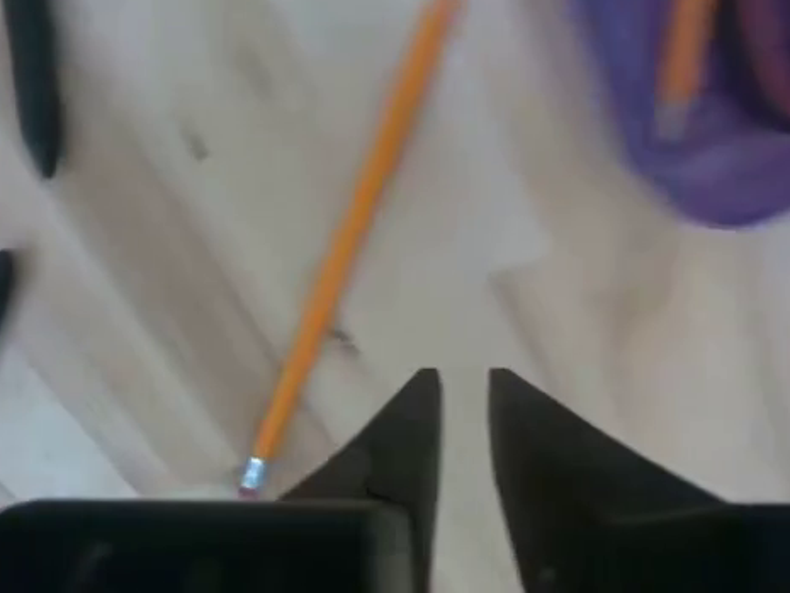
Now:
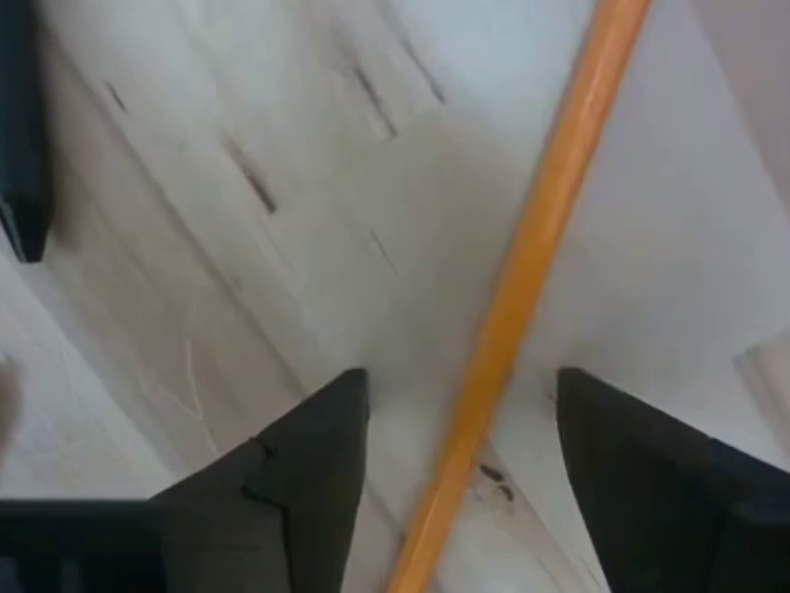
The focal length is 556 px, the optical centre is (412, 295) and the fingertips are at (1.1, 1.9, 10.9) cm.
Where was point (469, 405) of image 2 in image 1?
[324, 293]
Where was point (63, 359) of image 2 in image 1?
[67, 242]
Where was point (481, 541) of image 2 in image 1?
[333, 376]
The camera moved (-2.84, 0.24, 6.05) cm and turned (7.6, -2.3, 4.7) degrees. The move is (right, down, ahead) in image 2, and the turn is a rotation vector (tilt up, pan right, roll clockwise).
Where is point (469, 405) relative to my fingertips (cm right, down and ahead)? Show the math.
Same point in image 1: (324, 293)
Lens distortion: small
With the camera's turn undone = (324, 293) rotated by (-7.6, 2.3, -4.7) degrees = (349, 373)
Disparity in x = 349 - 469 = -120 px
Pixels from centre = 349 - 412 = -63 px
Depth = (focal length * move right - pixels from centre * move ahead) / disparity = (556 * (-2.84) - (-63) * 6.05) / (-120) = (-1579.04 - (-381.15)) / (-120) = -1197.89 / (-120) = 10.0 cm
Right of the camera = (x - centre x) * depth / focal length = (469 - 412) * 10.0 / 556 = 1.0 cm
Down from the camera = (y - centre y) * depth / focal length = (405 - 295) * 10.0 / 556 = 2.0 cm
Offset = (right, down, depth) - fingertips = (1.0, 2.0, 10.0) - (1.1, 1.9, 10.9) = (-0.1, 0.1, -0.9) cm
Is that point where the fingertips would close? yes
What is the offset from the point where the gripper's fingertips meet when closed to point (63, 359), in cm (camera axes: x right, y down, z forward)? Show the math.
Same point in image 1: (67, 242)
Lens distortion: small
With the camera's turn undone = (67, 242) rotated by (-7.6, 2.3, -4.7) degrees = (97, 343)
Disparity in x = 97 - 63 = 34 px
Pixels from centre = 97 - 412 = -315 px
Depth = (focal length * move right - pixels from centre * move ahead) / disparity = (556 * (-2.84) - (-315) * 6.05) / 34 = (-1579.04 - (-1905.75)) / 34 = 326.71 / 34 = 9.6 cm
Right of the camera = (x - centre x) * depth / focal length = (63 - 412) * 9.6 / 556 = -6.0 cm
Down from the camera = (y - centre y) * depth / focal length = (359 - 295) * 9.6 / 556 = 1.1 cm
Offset = (right, down, depth) - fingertips = (-6.0, 1.1, 9.6) - (1.1, 1.9, 10.9) = (-7.1, -0.8, -1.3) cm
Is that point where the fingertips would close? no
